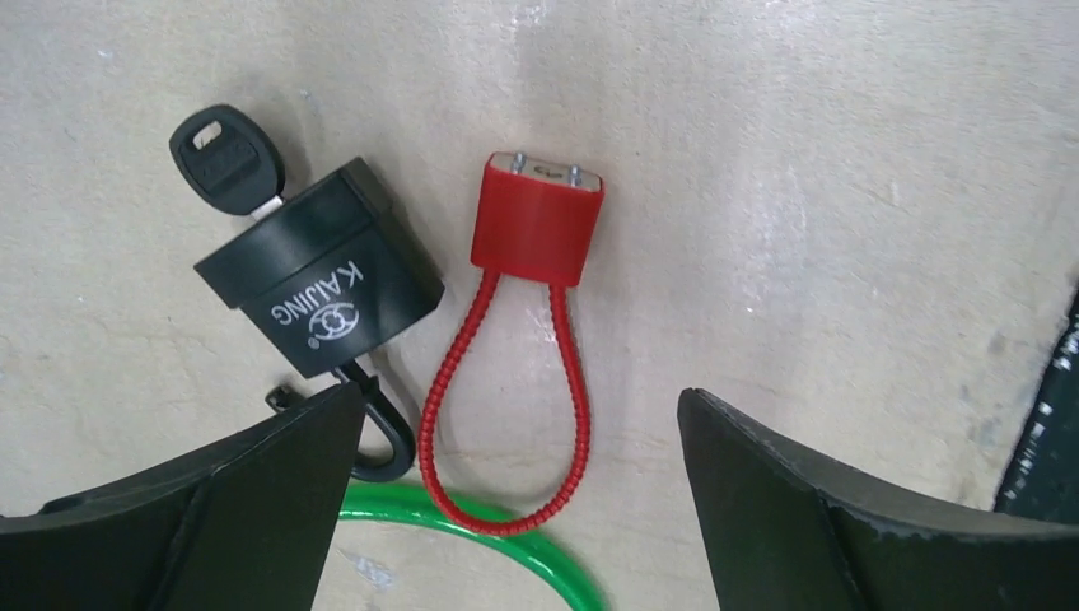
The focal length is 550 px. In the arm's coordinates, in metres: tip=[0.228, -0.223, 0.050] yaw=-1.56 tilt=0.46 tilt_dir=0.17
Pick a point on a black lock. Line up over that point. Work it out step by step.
Black lock: pixel (327, 274)
Going straight down, the gripper lands at: (532, 335)
Gap right in the image ≈ -0.054 m
Gap up in the image ≈ 0.030 m
Image right, in the arm's axes = (cos(yaw), sin(yaw)) = (cos(-1.56), sin(-1.56)) = (0.011, -1.000)
Image up, in the arm's axes = (-sin(yaw), cos(yaw)) = (1.000, 0.011)
Move = gap right × image right + gap up × image up = -0.054 × (0.011, -1.000) + 0.030 × (1.000, 0.011) = (0.029, 0.054) m
New position = tip + move = (0.228, -0.223) + (0.029, 0.054) = (0.257, -0.169) m
Distance to move = √(0.029² + 0.054²) = 0.061 m
Lined up before moving (within 0.02 m)? 0.061 ≥ 0.02, so no
